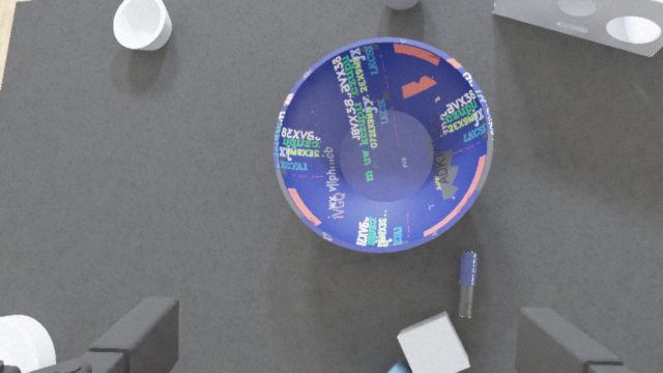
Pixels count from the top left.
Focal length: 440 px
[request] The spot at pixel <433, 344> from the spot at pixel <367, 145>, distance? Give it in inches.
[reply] 5.9in
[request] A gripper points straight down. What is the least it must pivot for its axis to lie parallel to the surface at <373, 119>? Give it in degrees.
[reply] 90°
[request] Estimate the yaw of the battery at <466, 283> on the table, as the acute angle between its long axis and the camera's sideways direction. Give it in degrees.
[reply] 83°
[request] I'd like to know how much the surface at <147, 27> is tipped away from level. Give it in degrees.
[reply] 0°
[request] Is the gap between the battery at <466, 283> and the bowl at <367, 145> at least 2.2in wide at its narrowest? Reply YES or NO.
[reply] NO
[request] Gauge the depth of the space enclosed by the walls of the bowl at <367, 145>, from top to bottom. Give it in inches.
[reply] 1.8in
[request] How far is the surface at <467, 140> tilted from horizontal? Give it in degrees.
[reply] 52°
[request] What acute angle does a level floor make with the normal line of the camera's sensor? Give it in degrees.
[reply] 74°
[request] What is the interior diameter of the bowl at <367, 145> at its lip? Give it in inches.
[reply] 5.5in
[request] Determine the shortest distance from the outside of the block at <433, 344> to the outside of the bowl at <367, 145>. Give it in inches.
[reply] 2.0in
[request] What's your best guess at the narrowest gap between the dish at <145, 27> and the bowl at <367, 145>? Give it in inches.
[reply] 6.0in
